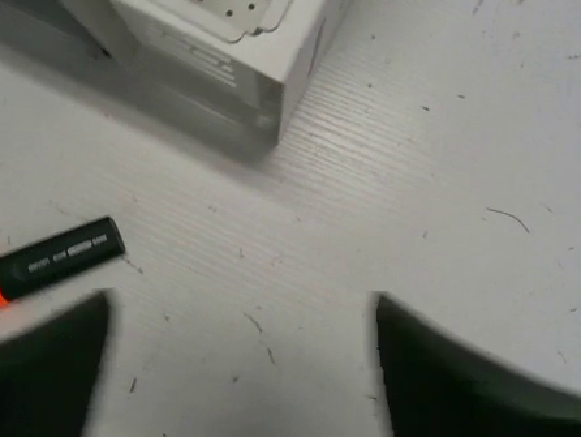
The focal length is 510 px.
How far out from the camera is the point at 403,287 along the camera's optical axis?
30.5cm

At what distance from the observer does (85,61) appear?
29.6 cm

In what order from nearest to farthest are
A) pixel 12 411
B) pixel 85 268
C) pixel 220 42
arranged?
pixel 12 411 < pixel 220 42 < pixel 85 268

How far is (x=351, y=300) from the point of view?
0.994ft

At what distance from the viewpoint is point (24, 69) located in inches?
11.58

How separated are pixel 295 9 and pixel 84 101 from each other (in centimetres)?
17.4

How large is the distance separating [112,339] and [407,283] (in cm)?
17.8

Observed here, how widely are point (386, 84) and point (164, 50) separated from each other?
0.420ft

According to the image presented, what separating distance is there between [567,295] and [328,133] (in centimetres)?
17.2

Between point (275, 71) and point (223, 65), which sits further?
point (223, 65)

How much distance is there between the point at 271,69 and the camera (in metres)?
0.172

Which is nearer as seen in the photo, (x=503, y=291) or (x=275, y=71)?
(x=275, y=71)

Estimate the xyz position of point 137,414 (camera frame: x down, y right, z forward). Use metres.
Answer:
(0.118, -0.092, 0.296)

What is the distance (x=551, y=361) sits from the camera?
309 mm

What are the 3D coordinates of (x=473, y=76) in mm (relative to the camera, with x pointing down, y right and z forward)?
(-83, 106, 307)

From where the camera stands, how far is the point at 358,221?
30.3 centimetres

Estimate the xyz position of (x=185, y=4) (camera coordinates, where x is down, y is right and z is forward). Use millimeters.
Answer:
(-70, -35, 170)

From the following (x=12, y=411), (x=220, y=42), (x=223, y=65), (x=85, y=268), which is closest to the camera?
(x=12, y=411)

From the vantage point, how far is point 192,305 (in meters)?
0.298

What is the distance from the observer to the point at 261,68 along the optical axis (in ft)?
0.565

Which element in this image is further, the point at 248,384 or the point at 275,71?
the point at 248,384

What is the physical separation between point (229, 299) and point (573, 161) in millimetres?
219

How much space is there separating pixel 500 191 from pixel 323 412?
16.8 centimetres
